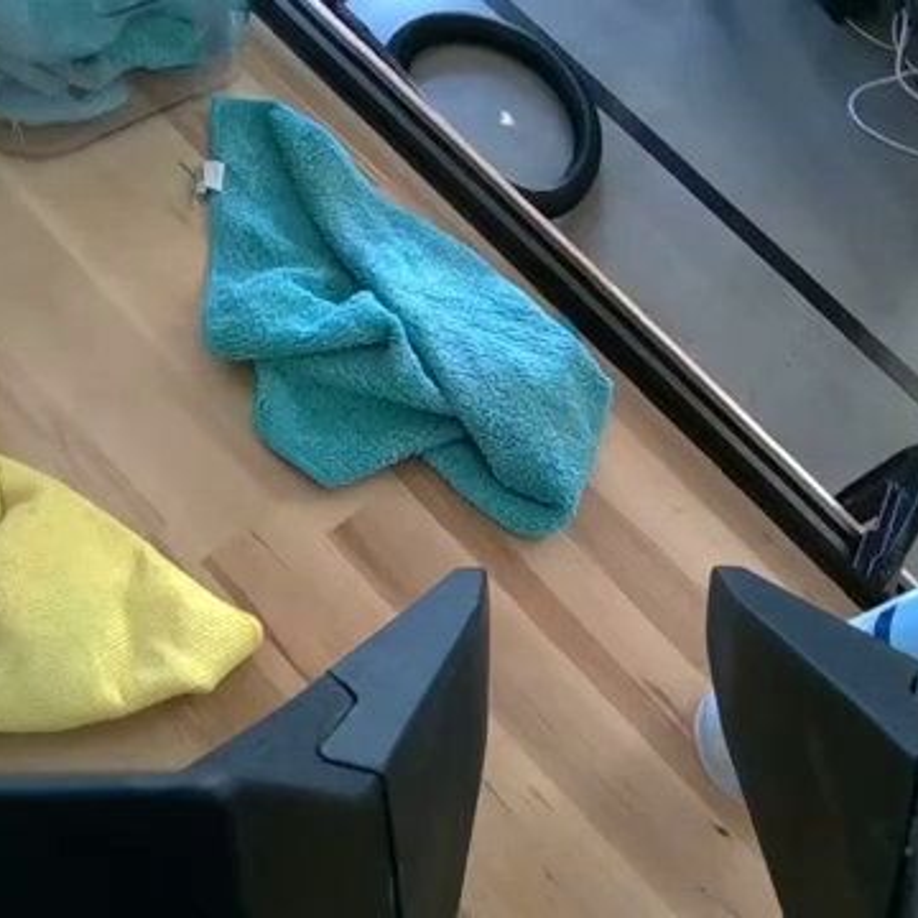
What is the length of the teal-blue microfiber towel at <419, 365> at its widest or tallest, whichever is longer? I need it in centimetres. Answer in a sentence. The real-world length of the teal-blue microfiber towel at <419, 365> comes to approximately 23.2 cm.
Tell me the distance between the teal-blue microfiber towel at <419, 365> and the teal cloth at <34, 59>. I need it in centimetres. Answer in a sentence. Taking depth into account, the teal-blue microfiber towel at <419, 365> and the teal cloth at <34, 59> are 21.7 cm apart.
Camera-to-teal cloth at <34, 59> range? I need it in centimetres. Answer in a sentence. The teal cloth at <34, 59> lies at roughly 36.2 cm from the camera.
